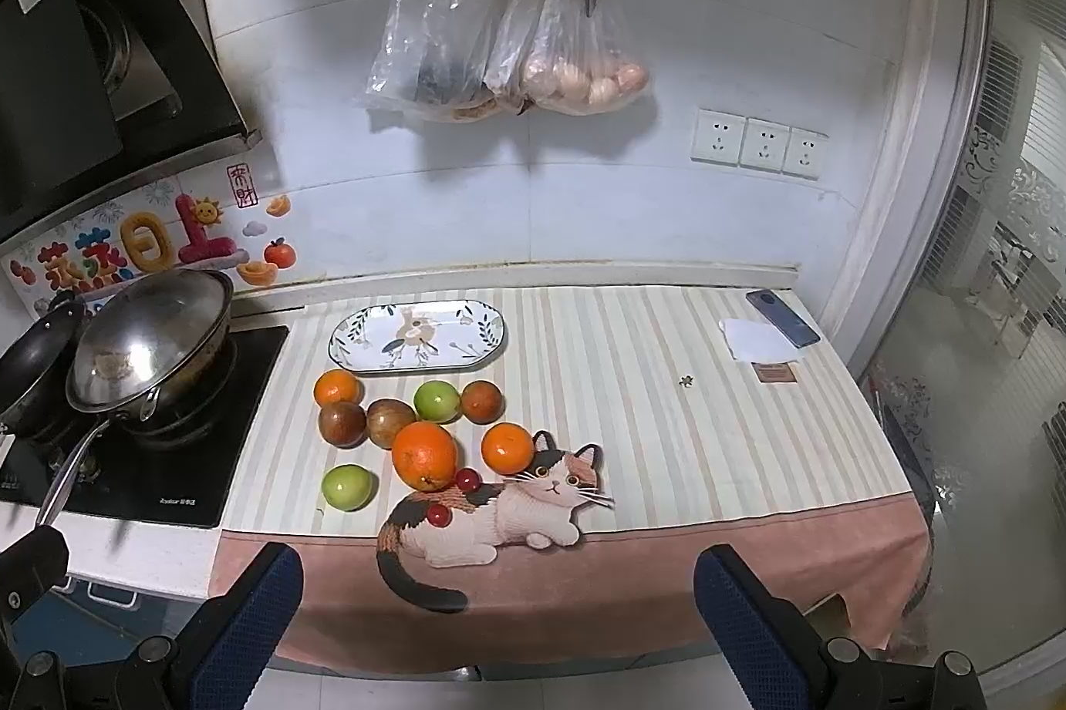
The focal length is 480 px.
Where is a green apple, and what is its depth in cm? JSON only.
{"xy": [347, 487], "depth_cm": 53.4}
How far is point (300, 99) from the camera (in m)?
0.54
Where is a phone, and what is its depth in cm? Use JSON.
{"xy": [767, 303], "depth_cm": 78.3}
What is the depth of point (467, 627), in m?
0.48
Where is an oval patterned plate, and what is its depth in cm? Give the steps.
Pixel: (459, 334)
Edges: (329, 343), (503, 331)
Apparent size = √((503 - 329)² + (343 - 331)²) = 174 px
Actual size ≈ 27.7 cm
Depth = focal length · actual size / apparent size = 480 · 27.7 / 174 = 76.4 cm
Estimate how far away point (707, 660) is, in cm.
108.4
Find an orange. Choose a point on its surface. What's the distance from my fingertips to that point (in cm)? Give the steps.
Where the fingertips would meet: pixel (502, 542), depth ≈ 12.9 cm
Orange: pixel (424, 449), depth ≈ 53.3 cm
Forward = object depth - fingertip depth = 53.3 - 12.9 = 40.4 cm
Right of the fingertips ≈ -8.5 cm
Down from the fingertips ≈ 0.7 cm
Straight-line distance = √(forward² + right² + down²) = √(40.4² + (-8.5)² + 0.7²) = 41.3 cm
